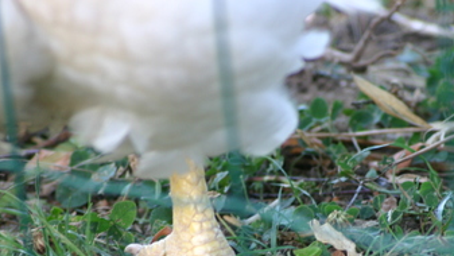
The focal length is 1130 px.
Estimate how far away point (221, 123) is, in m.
0.347
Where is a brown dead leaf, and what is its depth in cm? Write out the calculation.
Pixel: (390, 103)
Endpoints: (353, 77), (430, 127)
Size in the image = sqrt((430 - 353)**2 + (127 - 77)**2) = 92 px
Real size ~ 4.0 cm
Depth = focal length * real size / size in the image = 1130 * 4.0 / 92 = 49.1 cm
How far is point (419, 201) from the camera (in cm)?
44.2
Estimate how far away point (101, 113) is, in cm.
34.8
